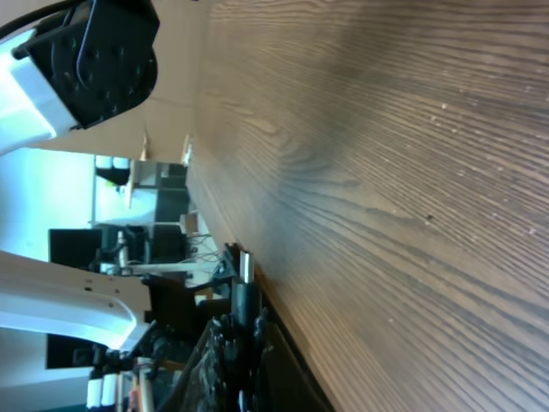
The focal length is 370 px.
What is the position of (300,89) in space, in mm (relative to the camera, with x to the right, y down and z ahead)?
(29, -135, 433)

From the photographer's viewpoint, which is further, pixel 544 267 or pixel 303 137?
pixel 303 137

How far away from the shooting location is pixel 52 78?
8.42 inches

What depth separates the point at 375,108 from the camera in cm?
31.6

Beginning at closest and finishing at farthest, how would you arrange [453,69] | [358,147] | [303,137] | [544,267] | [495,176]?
[544,267]
[495,176]
[453,69]
[358,147]
[303,137]

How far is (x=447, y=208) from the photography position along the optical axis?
251 millimetres

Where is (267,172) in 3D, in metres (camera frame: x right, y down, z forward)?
(-0.011, -0.046, 0.507)

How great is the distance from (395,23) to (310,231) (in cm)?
21.0

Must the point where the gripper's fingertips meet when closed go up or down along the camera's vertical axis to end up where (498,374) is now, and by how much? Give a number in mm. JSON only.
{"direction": "down", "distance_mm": 61}

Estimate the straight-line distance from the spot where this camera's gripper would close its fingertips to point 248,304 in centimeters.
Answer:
1.2

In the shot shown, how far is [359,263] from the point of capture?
0.327m

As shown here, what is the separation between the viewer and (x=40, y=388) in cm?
316.8

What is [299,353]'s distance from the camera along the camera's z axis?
410 mm

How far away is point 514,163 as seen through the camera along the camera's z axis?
0.213 m

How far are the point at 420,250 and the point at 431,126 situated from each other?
8.7 cm

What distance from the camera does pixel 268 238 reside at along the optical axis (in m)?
0.497

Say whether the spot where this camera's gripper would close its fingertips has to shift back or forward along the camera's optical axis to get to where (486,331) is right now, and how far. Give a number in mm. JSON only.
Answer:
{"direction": "forward", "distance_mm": 128}

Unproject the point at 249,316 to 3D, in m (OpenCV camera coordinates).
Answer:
(-0.006, 0.026, 0.088)

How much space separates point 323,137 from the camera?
386 mm

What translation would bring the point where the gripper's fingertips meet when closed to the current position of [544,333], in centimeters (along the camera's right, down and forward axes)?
(14.3, 3.1, 10.1)

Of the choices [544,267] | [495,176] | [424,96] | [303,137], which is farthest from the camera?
[303,137]

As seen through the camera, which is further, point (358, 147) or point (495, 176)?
point (358, 147)

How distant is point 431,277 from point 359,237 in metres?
0.080

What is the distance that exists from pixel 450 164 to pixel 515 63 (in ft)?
0.219

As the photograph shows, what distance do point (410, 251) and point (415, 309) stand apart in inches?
1.63

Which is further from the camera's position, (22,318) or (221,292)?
(221,292)

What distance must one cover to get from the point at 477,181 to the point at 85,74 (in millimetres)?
248
